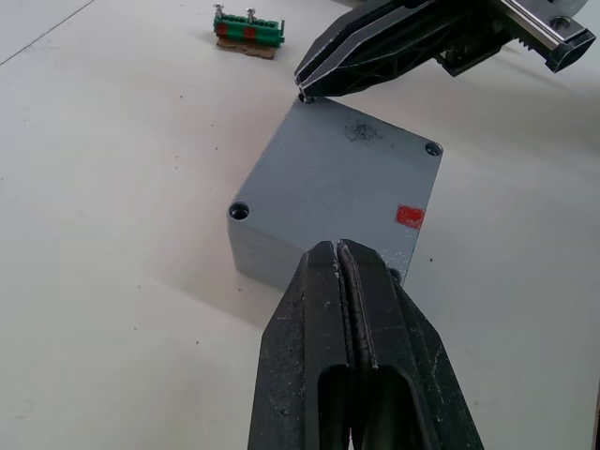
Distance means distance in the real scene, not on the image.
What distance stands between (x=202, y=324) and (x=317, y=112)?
11.0 centimetres

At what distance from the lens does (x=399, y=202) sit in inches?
5.78

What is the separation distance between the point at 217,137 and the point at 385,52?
0.118 metres

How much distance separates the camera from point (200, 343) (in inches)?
6.59

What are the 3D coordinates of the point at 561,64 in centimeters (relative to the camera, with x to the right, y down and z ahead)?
(9.2, -5.6, 12.9)

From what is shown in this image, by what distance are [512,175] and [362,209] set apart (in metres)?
0.143

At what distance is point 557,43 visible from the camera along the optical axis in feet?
0.413

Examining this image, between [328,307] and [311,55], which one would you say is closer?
[328,307]

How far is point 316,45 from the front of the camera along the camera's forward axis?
15.8 centimetres

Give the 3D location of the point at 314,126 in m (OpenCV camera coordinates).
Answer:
(0.006, -0.042, 0.159)

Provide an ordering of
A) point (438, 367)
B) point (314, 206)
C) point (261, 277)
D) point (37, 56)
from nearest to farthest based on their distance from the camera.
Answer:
point (438, 367)
point (314, 206)
point (261, 277)
point (37, 56)

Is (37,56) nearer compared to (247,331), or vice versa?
(247,331)

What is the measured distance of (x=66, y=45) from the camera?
25.4cm

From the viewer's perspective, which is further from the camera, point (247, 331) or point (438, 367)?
point (247, 331)

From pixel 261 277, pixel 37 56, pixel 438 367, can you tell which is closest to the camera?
pixel 438 367

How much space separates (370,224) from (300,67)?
77 mm

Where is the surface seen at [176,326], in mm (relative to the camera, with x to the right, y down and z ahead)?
(-58, 48, 170)

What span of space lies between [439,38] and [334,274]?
0.120m

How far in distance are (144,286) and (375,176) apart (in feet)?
0.394

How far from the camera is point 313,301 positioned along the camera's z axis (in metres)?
0.068

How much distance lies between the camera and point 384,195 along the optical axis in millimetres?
148

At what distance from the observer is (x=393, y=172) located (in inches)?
6.02

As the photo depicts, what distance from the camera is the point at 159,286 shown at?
178mm
